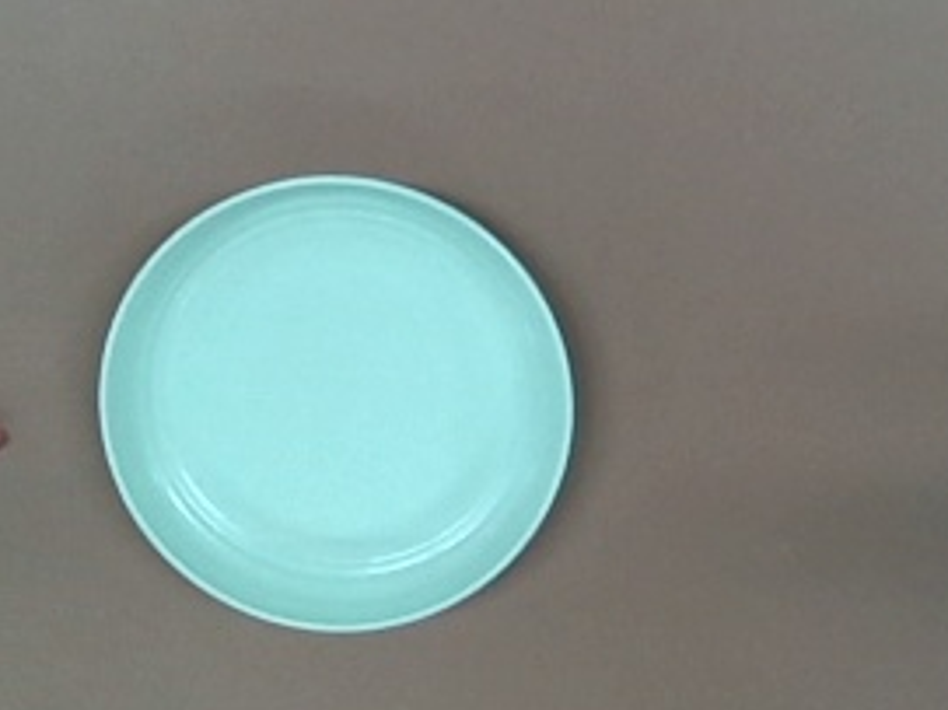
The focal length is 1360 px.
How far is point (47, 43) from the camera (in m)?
0.56
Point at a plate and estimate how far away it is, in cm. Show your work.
Pixel: (337, 386)
Opposite edges: (99, 403), (571, 403)
Size in the image = 571 - 99 = 472 px
Physical size ~ 19.8 cm
Depth = focal length * physical size / size in the image = 1360 * 19.8 / 472 = 57.1 cm
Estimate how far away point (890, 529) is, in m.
0.60
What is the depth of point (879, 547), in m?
0.60
